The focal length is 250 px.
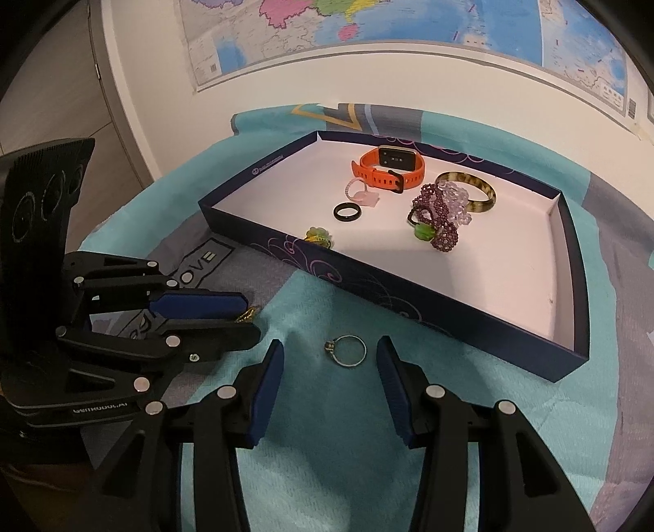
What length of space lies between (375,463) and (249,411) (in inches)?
2.50

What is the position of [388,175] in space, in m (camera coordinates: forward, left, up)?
(0.204, -0.053, 0.095)

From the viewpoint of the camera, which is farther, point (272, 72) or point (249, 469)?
point (272, 72)

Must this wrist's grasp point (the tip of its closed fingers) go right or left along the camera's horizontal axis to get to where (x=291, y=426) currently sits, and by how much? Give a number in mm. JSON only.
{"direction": "left", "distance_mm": 19}

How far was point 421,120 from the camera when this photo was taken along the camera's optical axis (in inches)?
10.93

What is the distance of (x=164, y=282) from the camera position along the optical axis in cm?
12.7

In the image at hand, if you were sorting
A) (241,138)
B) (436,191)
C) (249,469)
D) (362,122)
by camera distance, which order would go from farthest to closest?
(241,138) → (362,122) → (436,191) → (249,469)

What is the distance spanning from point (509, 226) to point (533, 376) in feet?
0.43

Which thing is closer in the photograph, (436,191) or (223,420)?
(223,420)

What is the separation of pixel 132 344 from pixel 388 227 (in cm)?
17.9

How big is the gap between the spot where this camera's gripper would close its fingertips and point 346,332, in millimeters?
14

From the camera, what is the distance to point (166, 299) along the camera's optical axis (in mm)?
121

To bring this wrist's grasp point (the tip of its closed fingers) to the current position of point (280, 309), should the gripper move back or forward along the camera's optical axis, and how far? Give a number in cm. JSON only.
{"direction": "forward", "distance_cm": 2.2}

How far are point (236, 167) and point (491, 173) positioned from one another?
1.067 feet

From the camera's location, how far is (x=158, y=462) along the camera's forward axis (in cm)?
4.3

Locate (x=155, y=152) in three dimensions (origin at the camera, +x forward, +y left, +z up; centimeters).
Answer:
(93.8, 89.3, 67.3)

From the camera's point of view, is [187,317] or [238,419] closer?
[238,419]

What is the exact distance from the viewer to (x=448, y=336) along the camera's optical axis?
123 millimetres

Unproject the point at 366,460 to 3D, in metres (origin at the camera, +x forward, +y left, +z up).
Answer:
(0.091, -0.017, -0.080)

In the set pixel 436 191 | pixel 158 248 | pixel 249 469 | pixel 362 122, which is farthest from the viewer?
pixel 362 122

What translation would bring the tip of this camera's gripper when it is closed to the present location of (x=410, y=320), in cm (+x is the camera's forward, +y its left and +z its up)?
(0.4, -4.5, 1.6)

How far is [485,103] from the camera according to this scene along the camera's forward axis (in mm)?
217

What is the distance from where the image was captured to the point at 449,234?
0.16 metres

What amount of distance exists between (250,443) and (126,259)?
144mm

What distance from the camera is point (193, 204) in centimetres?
26.5

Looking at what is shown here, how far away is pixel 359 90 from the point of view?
0.31 m

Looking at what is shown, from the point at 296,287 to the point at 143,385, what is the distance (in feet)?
0.36
